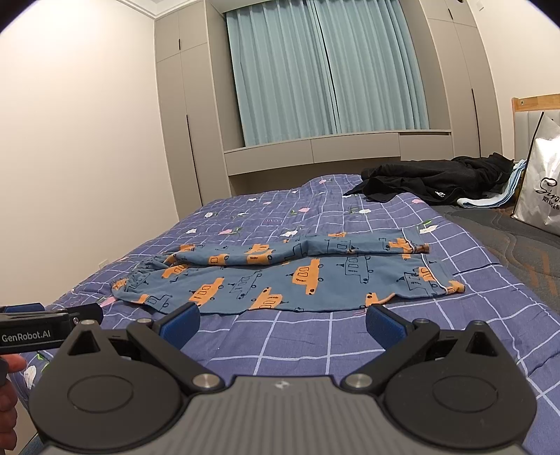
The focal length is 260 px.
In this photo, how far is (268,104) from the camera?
224.1 cm

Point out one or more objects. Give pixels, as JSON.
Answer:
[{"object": "white bag", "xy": [539, 182]}]

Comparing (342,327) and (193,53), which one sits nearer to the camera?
(342,327)

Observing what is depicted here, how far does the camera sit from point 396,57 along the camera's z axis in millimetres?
1821

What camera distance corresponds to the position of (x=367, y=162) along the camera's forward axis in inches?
74.50

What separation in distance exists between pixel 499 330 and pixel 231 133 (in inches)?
92.18

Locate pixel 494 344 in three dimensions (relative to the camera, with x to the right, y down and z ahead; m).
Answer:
(0.070, 0.033, 0.060)

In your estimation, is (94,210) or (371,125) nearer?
(94,210)

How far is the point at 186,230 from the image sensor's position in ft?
3.285

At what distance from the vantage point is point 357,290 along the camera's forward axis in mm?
383

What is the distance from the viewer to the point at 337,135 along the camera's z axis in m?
1.829

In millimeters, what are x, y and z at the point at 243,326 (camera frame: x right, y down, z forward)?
(-55, 112, 338)

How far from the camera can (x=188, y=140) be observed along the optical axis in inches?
79.28

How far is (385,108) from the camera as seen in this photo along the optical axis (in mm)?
2039

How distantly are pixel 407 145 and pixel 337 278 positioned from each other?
5.833ft

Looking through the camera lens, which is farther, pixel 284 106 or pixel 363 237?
pixel 284 106

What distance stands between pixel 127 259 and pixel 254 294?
554 mm

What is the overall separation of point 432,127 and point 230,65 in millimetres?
2035
